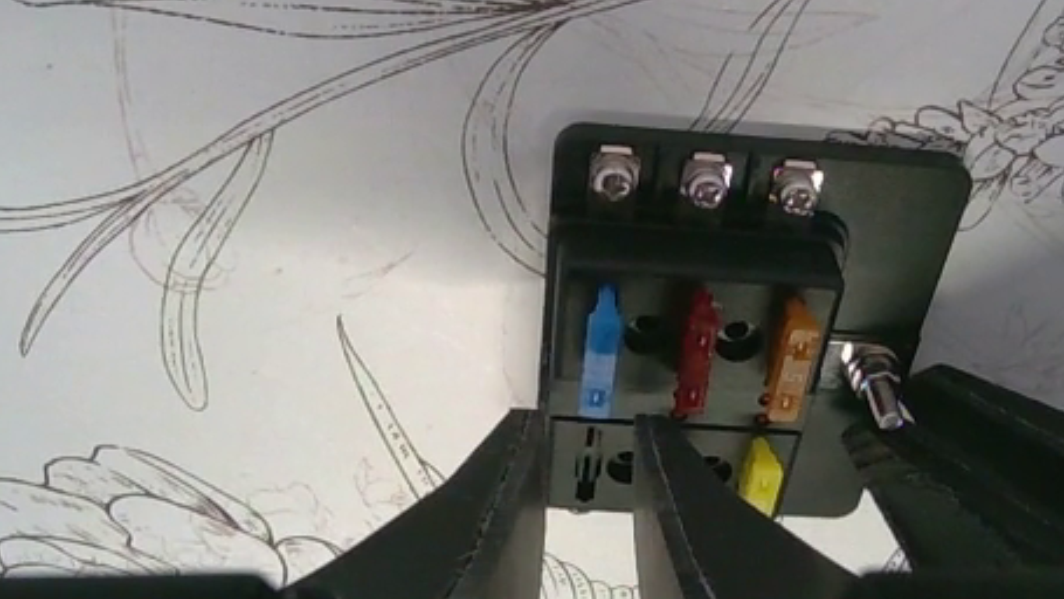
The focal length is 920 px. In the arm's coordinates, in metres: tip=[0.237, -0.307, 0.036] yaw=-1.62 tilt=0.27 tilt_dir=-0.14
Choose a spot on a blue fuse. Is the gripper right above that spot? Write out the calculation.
Blue fuse: pixel (604, 326)
Where the gripper would land: (559, 383)
Offset right in the picture ≈ 0.007 m
Offset up in the picture ≈ 0.016 m
Picture right, in the arm's axes = (cos(yaw), sin(yaw)) = (cos(-1.62), sin(-1.62)) = (-0.049, -0.999)
Picture up, in the arm's axes = (-sin(yaw), cos(yaw)) = (0.999, -0.049)
Move = offset right × picture right + offset up × picture up = 0.007 × (-0.049, -0.999) + 0.016 × (0.999, -0.049) = (0.016, -0.008) m
New position = tip + move = (0.237, -0.307) + (0.016, -0.008) = (0.253, -0.315) m
Length of the move = √(0.016² + (-0.008)²) = 0.018 m
Lined up (within 0.02 m)? 0.018 < 0.02, so yes
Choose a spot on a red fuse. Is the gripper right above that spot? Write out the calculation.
Red fuse: pixel (702, 321)
Where the gripper would land: (559, 383)
Offset right in the picture ≈ 0.023 m
Offset up in the picture ≈ 0.016 m
Picture right, in the arm's axes = (cos(yaw), sin(yaw)) = (cos(-1.62), sin(-1.62)) = (-0.049, -0.999)
Picture up, in the arm's axes = (-sin(yaw), cos(yaw)) = (0.999, -0.049)
Move = offset right × picture right + offset up × picture up = 0.023 × (-0.049, -0.999) + 0.016 × (0.999, -0.049) = (0.015, -0.024) m
New position = tip + move = (0.237, -0.307) + (0.015, -0.024) = (0.252, -0.331) m
Length of the move = √(0.015² + (-0.024)²) = 0.028 m
Lined up (within 0.02 m)? 0.028 ≥ 0.02, so no
